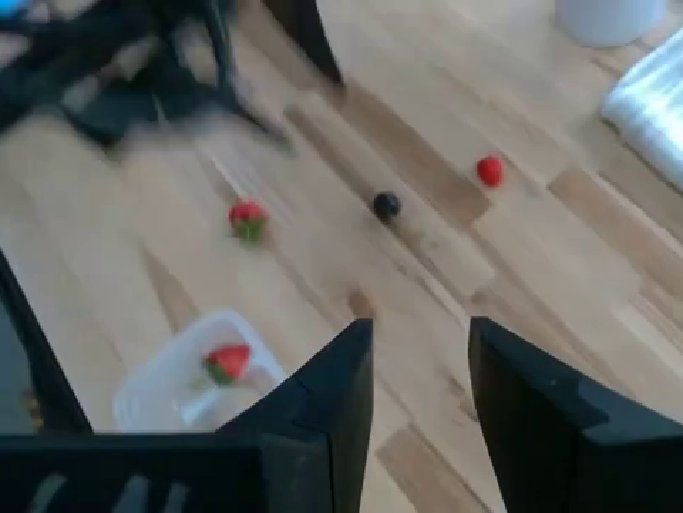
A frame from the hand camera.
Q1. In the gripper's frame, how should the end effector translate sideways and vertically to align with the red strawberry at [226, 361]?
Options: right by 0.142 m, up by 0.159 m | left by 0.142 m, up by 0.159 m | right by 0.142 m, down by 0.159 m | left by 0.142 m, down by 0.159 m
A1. left by 0.142 m, down by 0.159 m

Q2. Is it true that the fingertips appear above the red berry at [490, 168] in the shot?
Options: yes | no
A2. no

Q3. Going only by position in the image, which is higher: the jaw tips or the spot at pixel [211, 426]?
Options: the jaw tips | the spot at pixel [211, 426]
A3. the jaw tips

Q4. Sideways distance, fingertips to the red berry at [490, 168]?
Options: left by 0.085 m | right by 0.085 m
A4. right by 0.085 m

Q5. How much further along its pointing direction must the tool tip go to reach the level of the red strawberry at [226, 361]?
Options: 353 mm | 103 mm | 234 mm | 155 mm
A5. 234 mm

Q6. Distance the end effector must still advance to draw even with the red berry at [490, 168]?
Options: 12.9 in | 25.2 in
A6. 12.9 in

